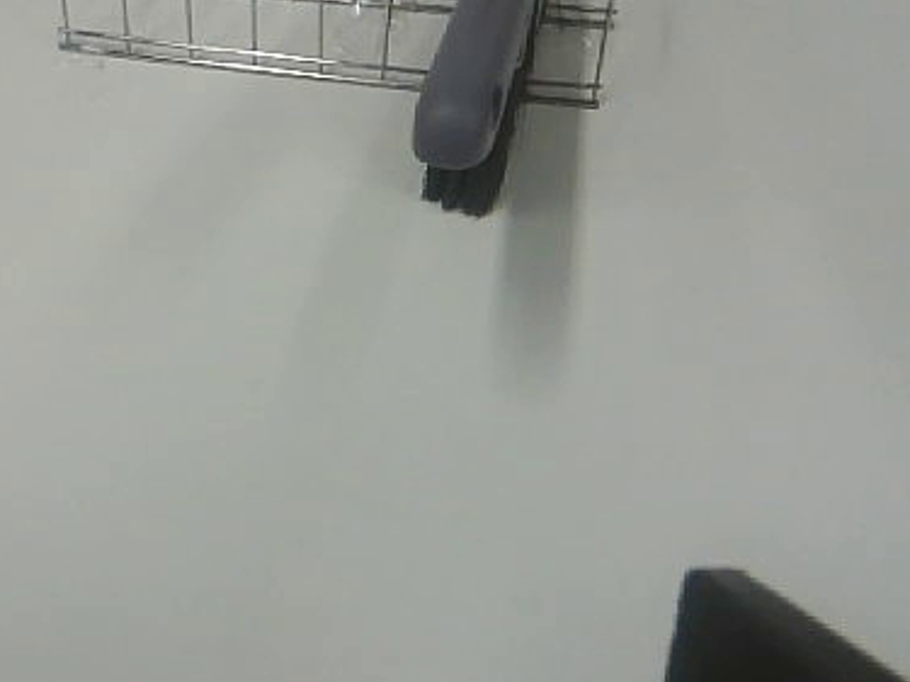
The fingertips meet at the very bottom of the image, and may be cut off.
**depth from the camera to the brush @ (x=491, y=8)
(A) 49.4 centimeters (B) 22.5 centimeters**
A

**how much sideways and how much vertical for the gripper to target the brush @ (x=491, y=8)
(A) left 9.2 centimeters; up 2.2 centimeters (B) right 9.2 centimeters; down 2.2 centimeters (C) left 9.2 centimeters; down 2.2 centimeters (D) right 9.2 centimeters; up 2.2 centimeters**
D

